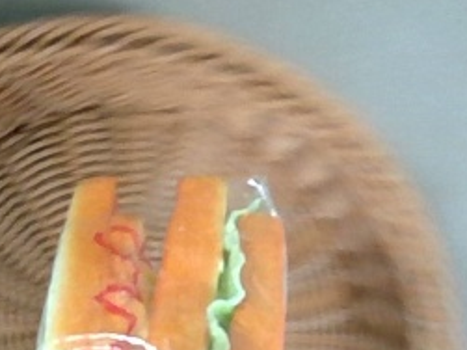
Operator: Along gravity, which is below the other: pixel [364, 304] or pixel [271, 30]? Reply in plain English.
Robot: It's pixel [271, 30].
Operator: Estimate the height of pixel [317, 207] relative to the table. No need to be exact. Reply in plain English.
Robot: Its height is 2cm.
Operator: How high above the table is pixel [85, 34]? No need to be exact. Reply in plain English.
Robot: It's 6cm up.
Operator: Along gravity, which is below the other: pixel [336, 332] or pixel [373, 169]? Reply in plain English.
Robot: Pixel [336, 332] is lower.
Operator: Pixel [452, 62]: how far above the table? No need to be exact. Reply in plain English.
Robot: It's 0cm up.
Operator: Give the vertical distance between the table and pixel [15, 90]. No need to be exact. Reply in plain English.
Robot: It's 4cm up.
